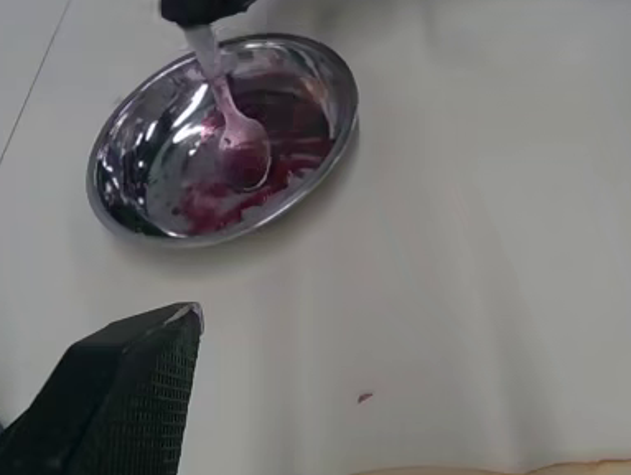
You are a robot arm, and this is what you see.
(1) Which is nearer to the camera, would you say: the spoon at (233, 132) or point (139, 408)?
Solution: The nearer one is point (139, 408).
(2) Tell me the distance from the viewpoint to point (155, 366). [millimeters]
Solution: About 83 millimeters.
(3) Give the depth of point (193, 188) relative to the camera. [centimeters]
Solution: It's about 33.3 centimeters away.
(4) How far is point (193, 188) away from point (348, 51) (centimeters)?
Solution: Roughly 11.3 centimeters in a straight line.
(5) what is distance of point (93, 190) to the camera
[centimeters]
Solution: Depth: 32.3 centimeters.
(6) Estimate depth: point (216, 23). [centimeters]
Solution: It's about 41.5 centimeters away.
